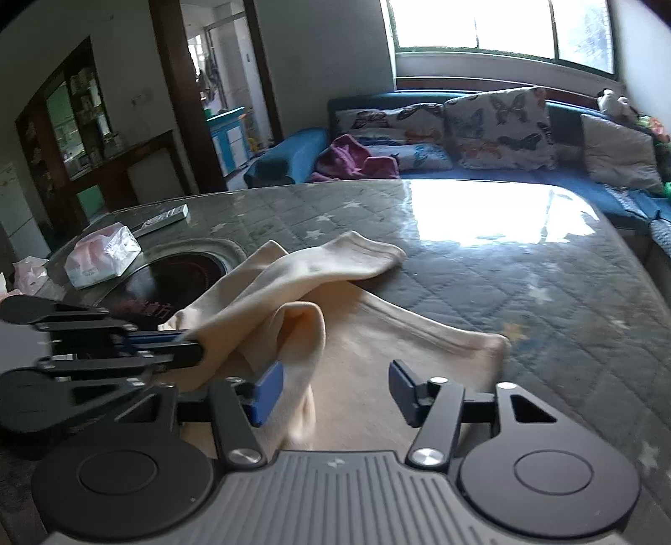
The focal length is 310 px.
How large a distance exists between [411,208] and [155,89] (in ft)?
8.309

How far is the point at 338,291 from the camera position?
278 millimetres

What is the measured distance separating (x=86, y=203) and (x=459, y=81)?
4265mm

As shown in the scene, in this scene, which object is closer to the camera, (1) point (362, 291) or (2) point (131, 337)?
(2) point (131, 337)

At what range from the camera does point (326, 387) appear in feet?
0.691

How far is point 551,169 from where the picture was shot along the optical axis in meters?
1.320

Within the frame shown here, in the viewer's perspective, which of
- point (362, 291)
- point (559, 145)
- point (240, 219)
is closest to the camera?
point (362, 291)

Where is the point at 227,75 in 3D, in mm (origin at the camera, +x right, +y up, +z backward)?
(-1466, 2926, -3284)

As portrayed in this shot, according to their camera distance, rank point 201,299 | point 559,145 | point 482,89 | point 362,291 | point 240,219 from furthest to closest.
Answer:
point 482,89 → point 559,145 → point 240,219 → point 201,299 → point 362,291

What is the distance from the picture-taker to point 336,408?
0.645 ft

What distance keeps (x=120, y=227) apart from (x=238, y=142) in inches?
126.14

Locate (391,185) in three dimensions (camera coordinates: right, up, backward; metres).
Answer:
(0.091, 0.171, -0.481)

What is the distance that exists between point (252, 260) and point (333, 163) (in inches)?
47.58

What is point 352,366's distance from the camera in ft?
0.727

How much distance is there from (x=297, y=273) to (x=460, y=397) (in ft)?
0.645

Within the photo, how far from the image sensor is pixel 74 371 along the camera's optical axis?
0.372 ft

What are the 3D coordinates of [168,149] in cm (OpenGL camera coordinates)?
(-134.6, 113.5, -204.5)

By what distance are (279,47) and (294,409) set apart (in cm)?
212.5

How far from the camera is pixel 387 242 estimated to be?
0.351 meters

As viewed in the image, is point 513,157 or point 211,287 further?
point 513,157

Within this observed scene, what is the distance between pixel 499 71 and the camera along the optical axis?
1.699 meters

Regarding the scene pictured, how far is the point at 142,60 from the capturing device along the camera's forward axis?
158.8cm

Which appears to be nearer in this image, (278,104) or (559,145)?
(559,145)
